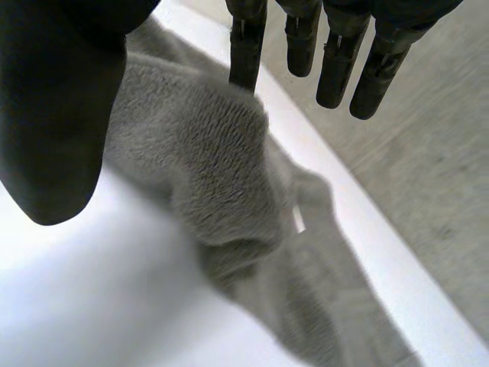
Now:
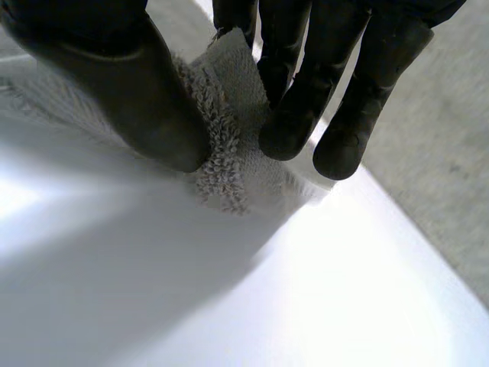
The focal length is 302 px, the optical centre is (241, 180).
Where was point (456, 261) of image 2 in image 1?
out of view
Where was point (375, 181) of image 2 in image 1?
[468, 326]
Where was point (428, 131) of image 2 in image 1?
out of view
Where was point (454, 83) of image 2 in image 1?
out of view
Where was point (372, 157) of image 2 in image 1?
[464, 298]
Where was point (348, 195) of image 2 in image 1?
[444, 347]
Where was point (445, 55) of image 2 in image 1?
out of view
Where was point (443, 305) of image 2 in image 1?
out of view
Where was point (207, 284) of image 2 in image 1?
out of view
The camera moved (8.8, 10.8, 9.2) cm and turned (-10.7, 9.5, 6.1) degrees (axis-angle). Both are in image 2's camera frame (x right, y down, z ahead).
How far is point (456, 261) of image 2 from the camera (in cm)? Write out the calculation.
Match in image 1: out of view, so can't triangulate
Estimated depth ≈ 50.6 cm
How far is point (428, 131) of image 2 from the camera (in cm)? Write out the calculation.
Match in image 1: out of view, so can't triangulate
Estimated depth ≈ 48.5 cm
